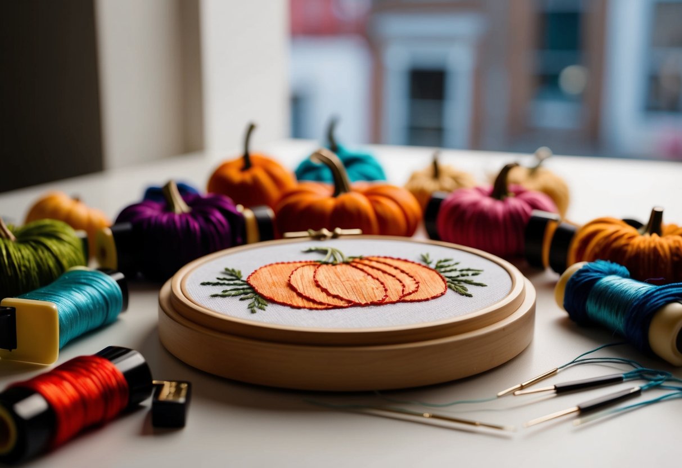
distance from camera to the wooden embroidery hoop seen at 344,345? It's roughly 46.7cm from the lens.
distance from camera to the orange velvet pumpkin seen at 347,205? It's roughly 62.3cm from the lens.
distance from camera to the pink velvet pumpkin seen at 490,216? It's roughly 61.9cm from the lens.
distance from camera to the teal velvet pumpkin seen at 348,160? It's roughly 72.9cm from the lens.
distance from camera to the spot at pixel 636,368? It's roughly 49.3cm from the lens.
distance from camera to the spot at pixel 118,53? It's roughly 88.9cm from the lens.
